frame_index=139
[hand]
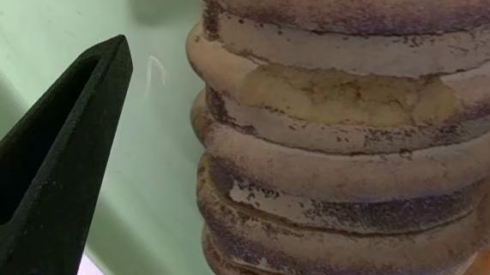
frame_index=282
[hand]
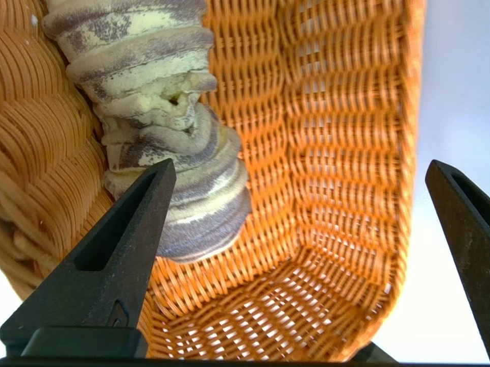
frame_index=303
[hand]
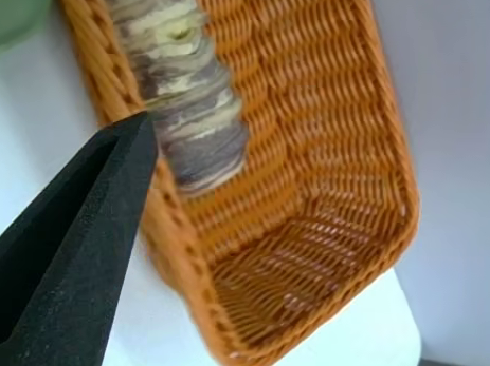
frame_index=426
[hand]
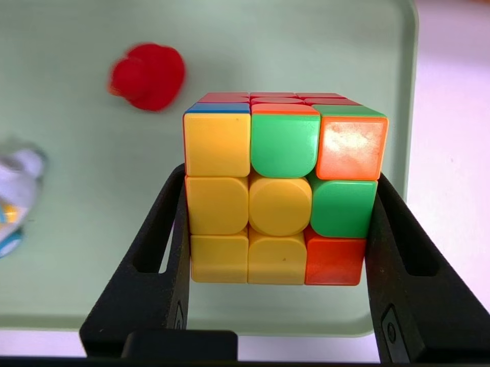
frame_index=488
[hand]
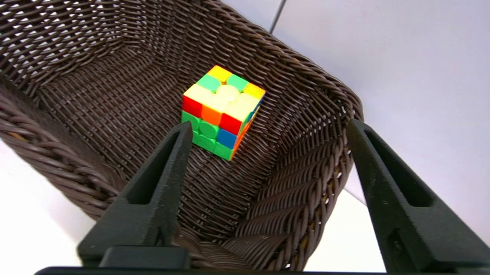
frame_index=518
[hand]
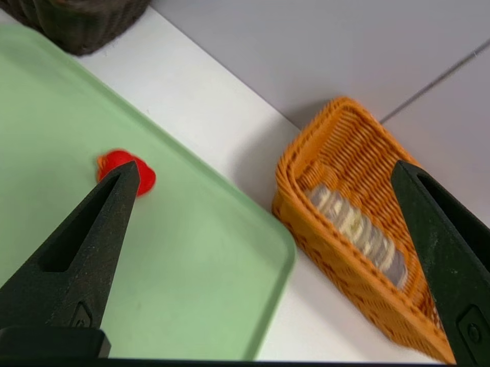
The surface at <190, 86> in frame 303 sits 38.8 centimeters from the camera.
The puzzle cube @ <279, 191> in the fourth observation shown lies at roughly 10.6 centimeters from the camera.
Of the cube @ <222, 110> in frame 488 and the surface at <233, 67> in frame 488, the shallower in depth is the cube @ <222, 110> in frame 488.
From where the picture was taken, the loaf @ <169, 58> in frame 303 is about 37.9 centimeters away.
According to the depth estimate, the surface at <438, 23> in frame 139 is 7.7 centimeters from the camera.
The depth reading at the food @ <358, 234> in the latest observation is 35.3 centimeters.
